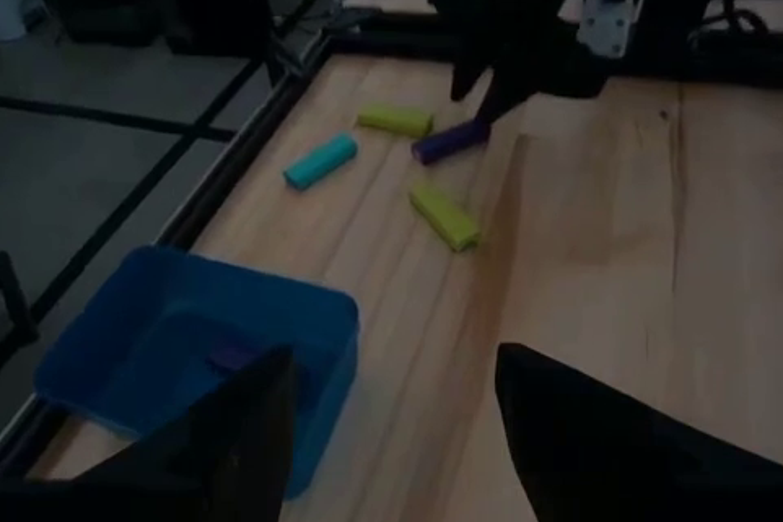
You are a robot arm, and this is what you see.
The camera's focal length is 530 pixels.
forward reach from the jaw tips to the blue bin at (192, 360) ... 254 mm
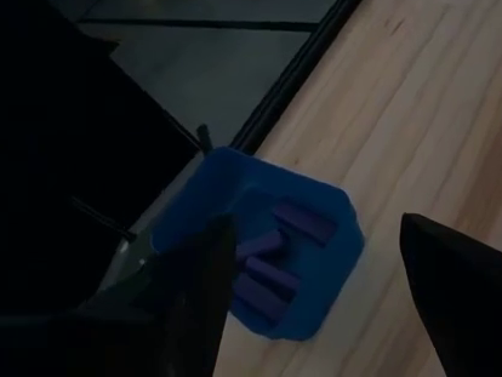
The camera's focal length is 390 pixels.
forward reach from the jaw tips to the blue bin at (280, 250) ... 229 mm
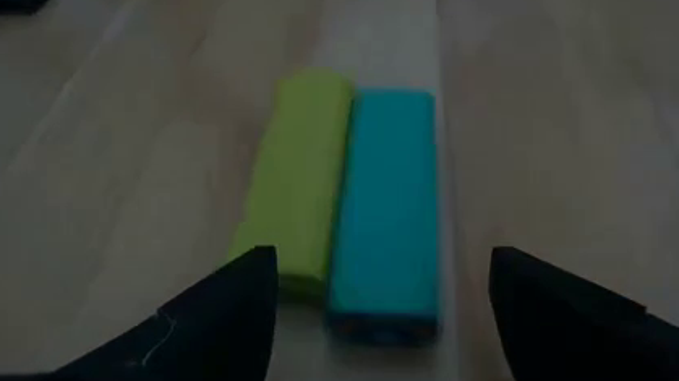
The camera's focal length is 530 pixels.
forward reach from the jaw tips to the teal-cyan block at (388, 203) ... 25 mm
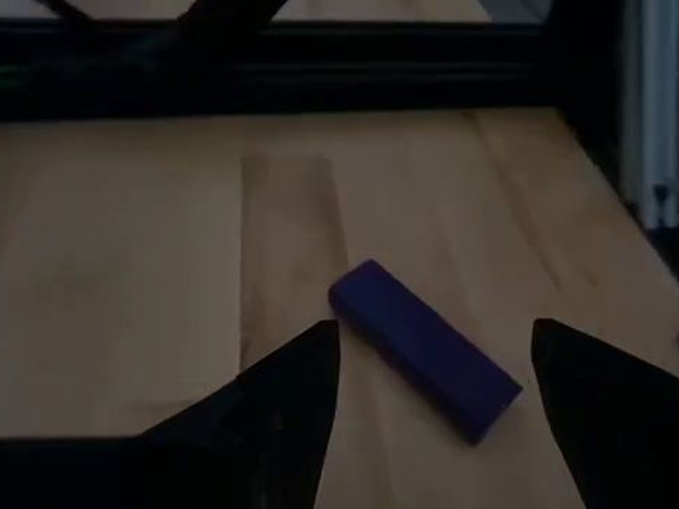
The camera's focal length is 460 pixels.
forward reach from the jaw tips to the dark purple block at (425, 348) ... 50 mm
